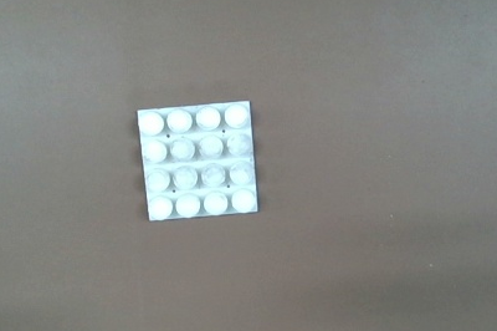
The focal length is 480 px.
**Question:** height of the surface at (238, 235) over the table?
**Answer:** 0.000 m

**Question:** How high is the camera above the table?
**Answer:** 0.559 m

